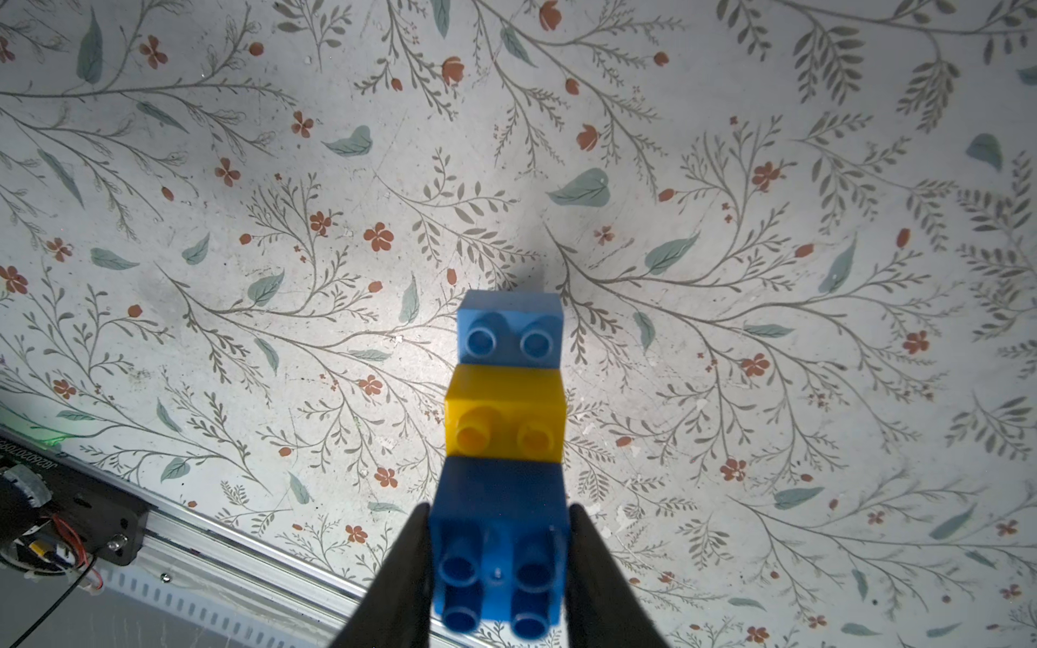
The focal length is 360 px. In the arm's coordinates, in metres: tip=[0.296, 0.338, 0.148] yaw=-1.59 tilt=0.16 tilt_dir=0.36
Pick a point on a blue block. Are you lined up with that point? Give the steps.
Blue block: at (498, 518)
Spot straight below the gripper: (505, 524)
Error right in the picture ≈ 0.000 m
Error up in the picture ≈ 0.016 m
Picture right, in the arm's axes = (cos(yaw), sin(yaw)) = (cos(-1.59), sin(-1.59)) = (-0.019, -1.000)
Picture up, in the arm's axes = (-sin(yaw), cos(yaw)) = (1.000, -0.019)
Move = error right × picture right + error up × picture up = 0.000 × (-0.019, -1.000) + 0.016 × (1.000, -0.019) = (0.016, 0.000) m
Goal = tip + move = (0.296, 0.338) + (0.016, 0.000) = (0.312, 0.338) m
Length of the move = √(0.016² + 0.000²) = 0.016 m
Lined up (within 0.02 m)? 0.016 < 0.02, so yes
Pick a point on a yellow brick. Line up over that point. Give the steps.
Yellow brick: at (505, 403)
Spot straight below the gripper: (505, 524)
Error right in the picture ≈ -0.001 m
Error up in the picture ≈ 0.029 m
Picture right, in the arm's axes = (cos(yaw), sin(yaw)) = (cos(-1.59), sin(-1.59)) = (-0.019, -1.000)
Picture up, in the arm's axes = (-sin(yaw), cos(yaw)) = (1.000, -0.019)
Move = error right × picture right + error up × picture up = -0.001 × (-0.019, -1.000) + 0.029 × (1.000, -0.019) = (0.029, 0.000) m
Goal = tip + move = (0.296, 0.338) + (0.029, 0.000) = (0.325, 0.338) m
Length of the move = √(0.029² + 0.000²) = 0.029 m
Lined up before the move (within 0.02 m)? 0.029 ≥ 0.02, so no
